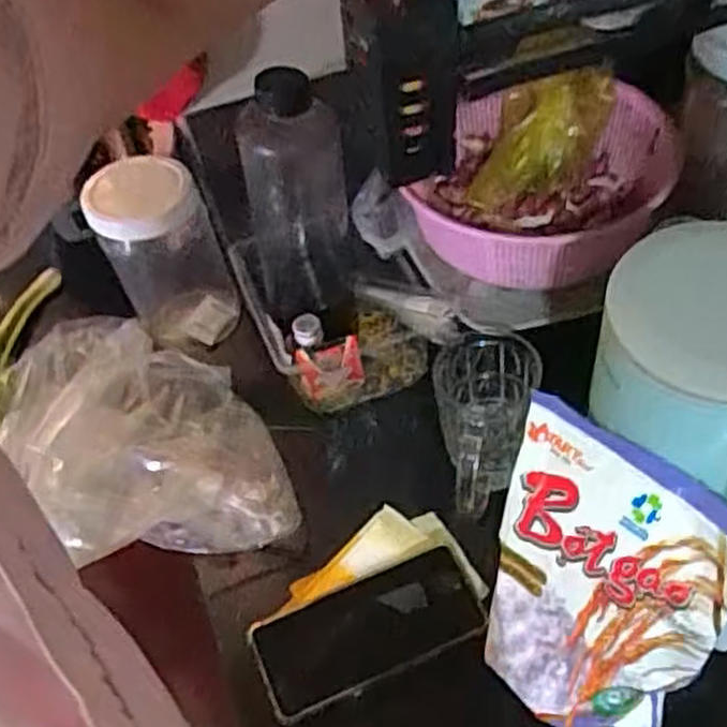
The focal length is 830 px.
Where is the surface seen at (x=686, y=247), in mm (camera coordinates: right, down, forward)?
(176, -62, 446)

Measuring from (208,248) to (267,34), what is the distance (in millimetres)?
225

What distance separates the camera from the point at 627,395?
436 millimetres

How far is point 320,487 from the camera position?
0.778 meters

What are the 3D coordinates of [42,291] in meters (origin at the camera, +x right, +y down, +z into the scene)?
(-0.317, -0.066, 0.915)

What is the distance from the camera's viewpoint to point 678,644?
434 millimetres

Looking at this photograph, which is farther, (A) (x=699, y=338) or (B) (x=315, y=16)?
(B) (x=315, y=16)

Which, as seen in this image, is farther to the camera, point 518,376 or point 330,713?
point 518,376

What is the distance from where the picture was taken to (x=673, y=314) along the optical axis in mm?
424

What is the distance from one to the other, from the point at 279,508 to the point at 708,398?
1.192 feet

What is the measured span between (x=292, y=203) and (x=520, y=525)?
39.1 centimetres

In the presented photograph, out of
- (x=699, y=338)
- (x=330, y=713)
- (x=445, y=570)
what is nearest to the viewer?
(x=699, y=338)

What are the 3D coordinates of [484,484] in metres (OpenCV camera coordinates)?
(0.096, 0.096, 0.645)

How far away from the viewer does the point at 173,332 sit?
832 millimetres

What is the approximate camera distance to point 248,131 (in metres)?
0.675

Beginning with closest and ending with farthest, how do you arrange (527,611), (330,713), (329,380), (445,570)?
(527,611)
(330,713)
(445,570)
(329,380)

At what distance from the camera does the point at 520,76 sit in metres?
0.589

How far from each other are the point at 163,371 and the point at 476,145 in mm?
343

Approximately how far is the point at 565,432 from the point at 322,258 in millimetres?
414

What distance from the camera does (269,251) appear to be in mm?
820

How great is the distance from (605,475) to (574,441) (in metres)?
0.028

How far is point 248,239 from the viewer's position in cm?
81.5

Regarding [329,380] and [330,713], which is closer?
[330,713]
